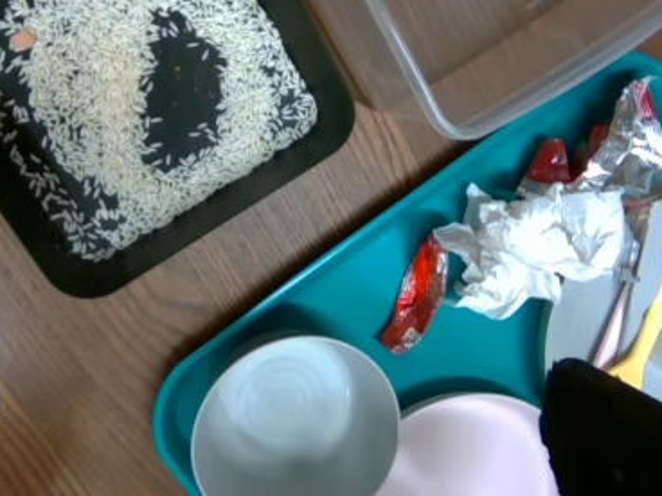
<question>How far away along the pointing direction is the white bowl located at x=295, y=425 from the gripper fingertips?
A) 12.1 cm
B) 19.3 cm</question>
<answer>B) 19.3 cm</answer>
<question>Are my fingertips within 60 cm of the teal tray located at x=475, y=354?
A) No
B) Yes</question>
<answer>B) Yes</answer>
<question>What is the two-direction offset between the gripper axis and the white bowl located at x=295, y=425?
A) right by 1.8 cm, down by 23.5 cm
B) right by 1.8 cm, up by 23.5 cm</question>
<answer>A) right by 1.8 cm, down by 23.5 cm</answer>
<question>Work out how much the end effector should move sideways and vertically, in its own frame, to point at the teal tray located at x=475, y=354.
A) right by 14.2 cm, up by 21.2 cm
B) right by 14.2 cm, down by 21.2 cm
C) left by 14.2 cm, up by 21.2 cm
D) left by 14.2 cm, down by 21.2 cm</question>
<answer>B) right by 14.2 cm, down by 21.2 cm</answer>
